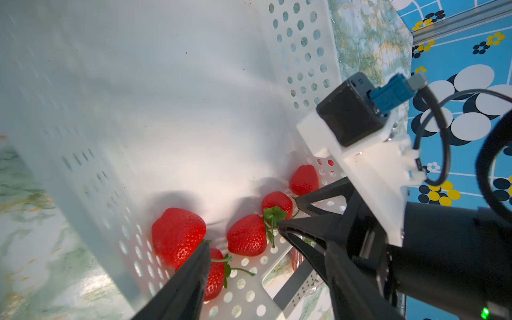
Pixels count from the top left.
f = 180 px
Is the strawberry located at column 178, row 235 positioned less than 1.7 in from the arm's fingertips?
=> No
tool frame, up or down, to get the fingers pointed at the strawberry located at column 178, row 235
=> Down
